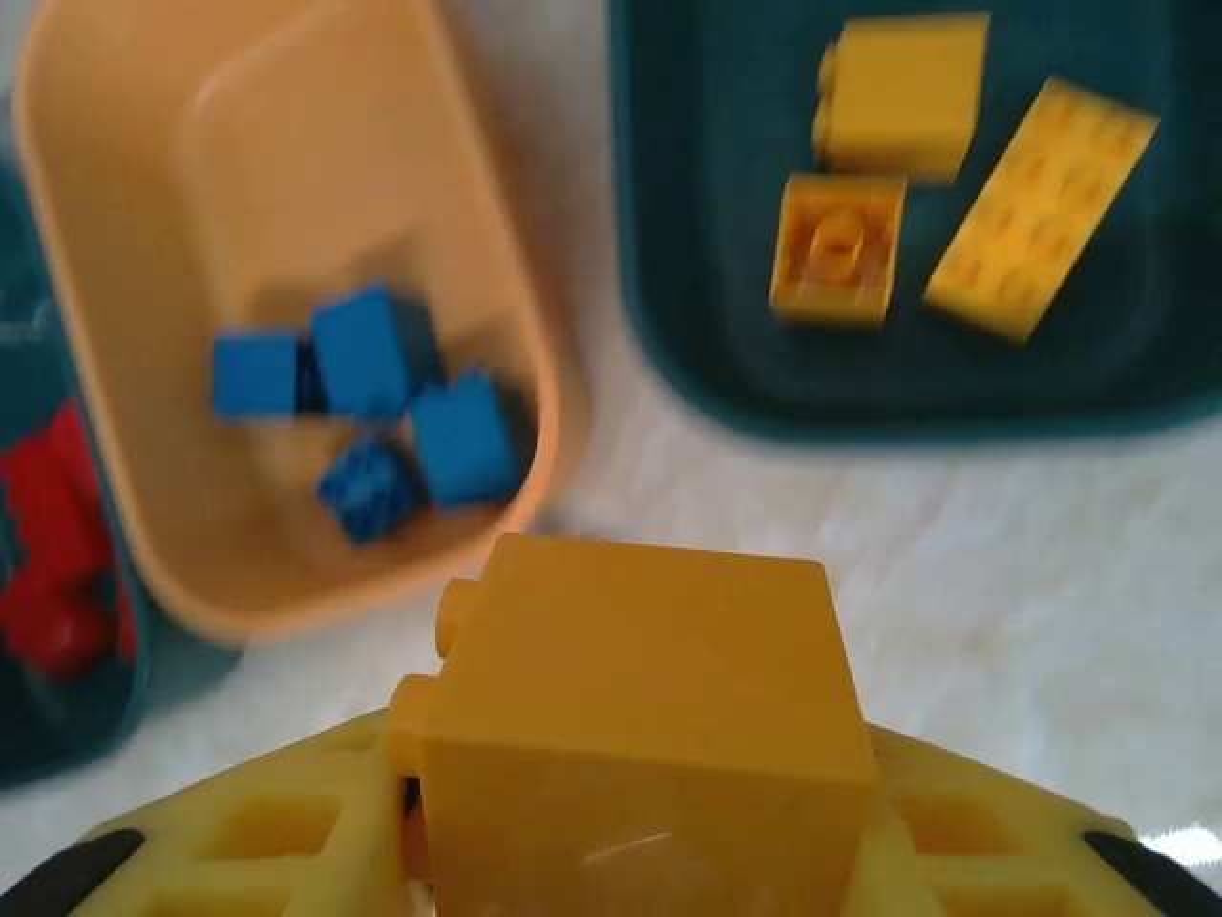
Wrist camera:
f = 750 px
### If the photo were rotated 180 degrees, which side of the big blue brick at pixel (252, 362) would the yellow lego at pixel (1066, 163) be on, left or right?
left

### If this photo were printed as a transparency, would the yellow lego at pixel (1066, 163) appear on the right or left when viewed face-up?
right

### To keep a tool well away from the big blue brick at pixel (252, 362), on which side of the small blue lego at pixel (472, 449) should it wait, right or left in the image?
right

### Ranking the objects by how close they appear to the image's bottom edge, closest first, does the yellow lego at pixel (1066, 163) rank above the small blue lego at pixel (472, 449)?
no

